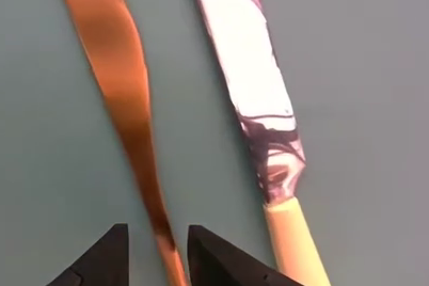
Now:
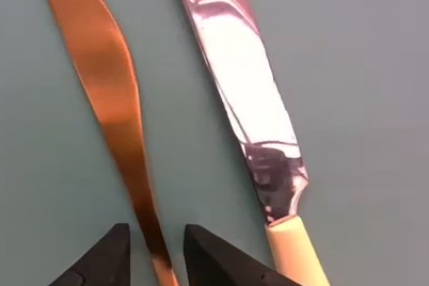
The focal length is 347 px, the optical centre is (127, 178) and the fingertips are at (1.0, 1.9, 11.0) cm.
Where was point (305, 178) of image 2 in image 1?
[302, 160]
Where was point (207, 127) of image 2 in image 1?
[212, 111]
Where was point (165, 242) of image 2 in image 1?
[170, 225]
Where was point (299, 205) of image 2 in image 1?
[296, 187]
